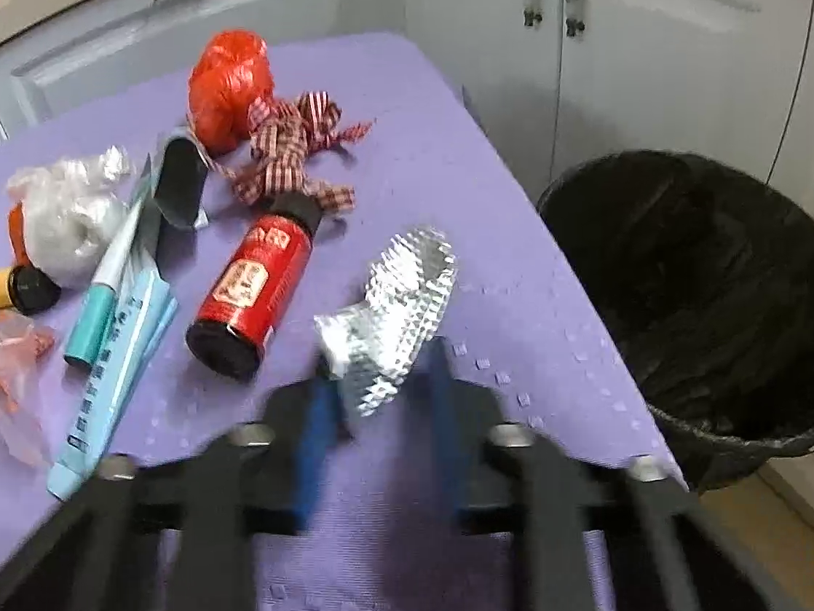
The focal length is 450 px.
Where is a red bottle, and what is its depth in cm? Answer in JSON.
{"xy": [231, 330], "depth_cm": 11.3}
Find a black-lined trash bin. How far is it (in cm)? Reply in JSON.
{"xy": [733, 310], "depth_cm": 30.4}
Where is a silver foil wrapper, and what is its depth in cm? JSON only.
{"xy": [373, 340], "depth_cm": 11.5}
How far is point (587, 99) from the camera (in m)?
0.57
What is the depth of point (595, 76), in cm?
53.8
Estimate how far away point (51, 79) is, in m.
0.56
